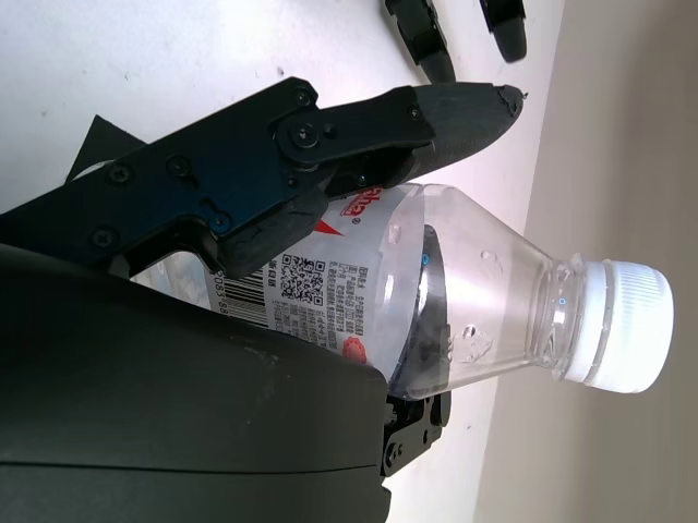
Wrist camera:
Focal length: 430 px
Prompt: What's the depth of the point at x=26, y=105 in this frame?
Response: The point at x=26, y=105 is at a depth of 5.9 inches.

Prompt: Do you think the point at x=149, y=49 or the point at x=209, y=473 is closer to the camera?
Response: Comparing how far the point at x=149, y=49 and the point at x=209, y=473 are from the camera, the nearer is the point at x=209, y=473.

Prompt: Find the distance between the point at x=414, y=112 and the camera.
Response: Measured from the camera, the point at x=414, y=112 is 3.5 inches away.

Prompt: Guess how far the point at x=124, y=113 is from the lens.
Response: The camera sees the point at x=124, y=113 at a depth of 6.9 inches.

Prompt: Is distance camera to the point at x=205, y=398 smaller than 3 inches? Write 1 for yes and 0 for no.
Response: 1

